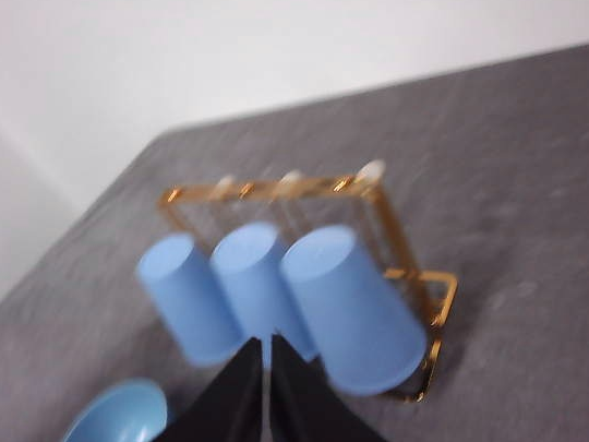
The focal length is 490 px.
How far from the camera would you say the bowl is?
(1) 0.483 m
(2) 5.004 m
(3) 2.295 m
(4) 1.053 m
-> 1
Width of the cups please.
(1) 0.045 m
(2) 0.070 m
(3) 0.029 m
(4) 0.018 m
-> 2
Longest visible extent of the cups?
(1) 0.125 m
(2) 0.086 m
-> 1
At what distance from the camera does the cupboard appear?
(1) 0.440 m
(2) 0.236 m
(3) 0.820 m
(4) 1.528 m
-> 1
